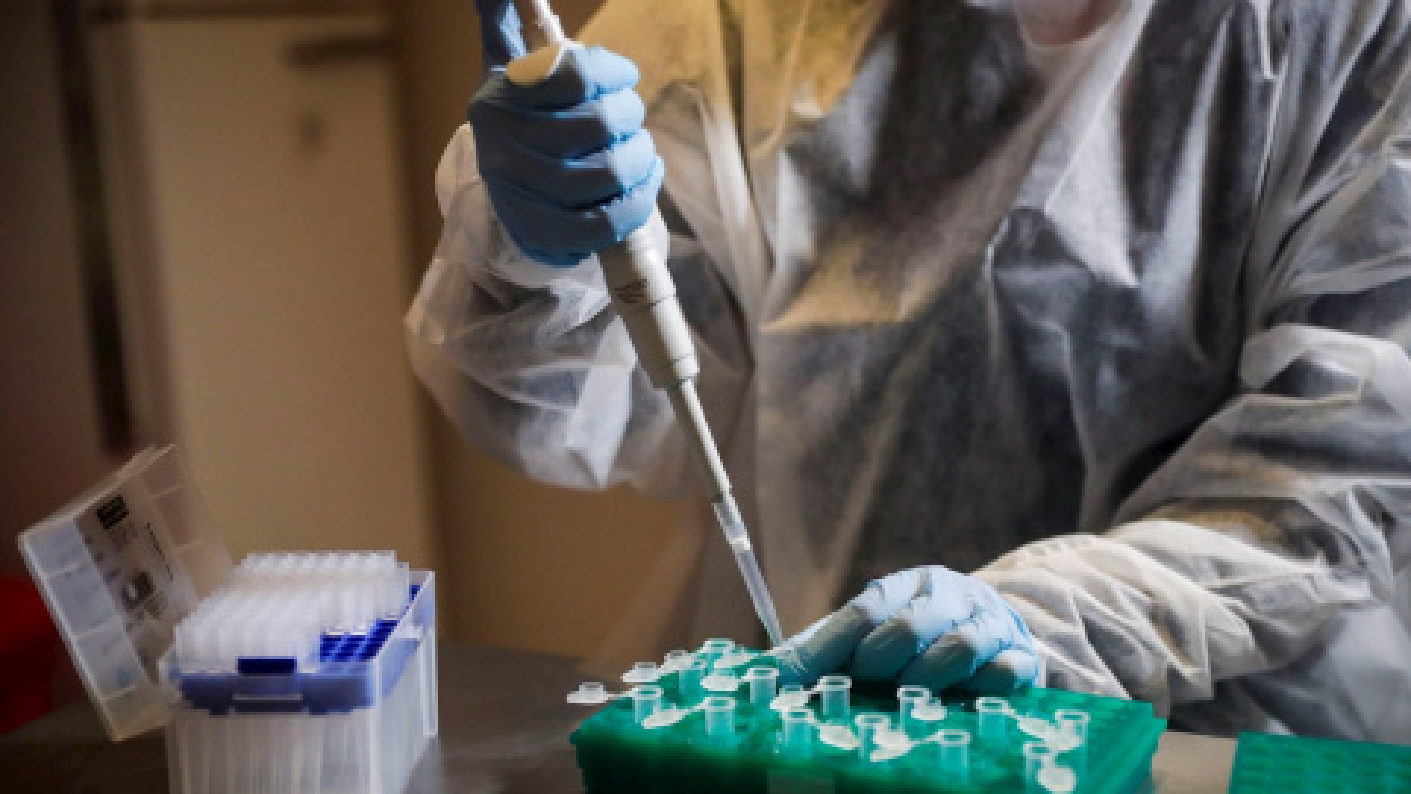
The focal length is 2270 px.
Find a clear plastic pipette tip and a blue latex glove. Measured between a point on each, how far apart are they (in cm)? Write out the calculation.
Clear plastic pipette tip: pixel (748, 566), depth ≈ 95.1 cm
Blue latex glove: pixel (918, 636), depth ≈ 86.7 cm
Gap across the image ≈ 6.7 cm
Depth gap = 95.1 − 86.7 = 8.4 cm
Distance = √(gap across the image² + depth gap²) = √(6.7² + 8.4²) = 10.7 cm
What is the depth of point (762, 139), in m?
1.133
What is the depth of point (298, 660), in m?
0.829
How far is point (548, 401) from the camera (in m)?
1.156
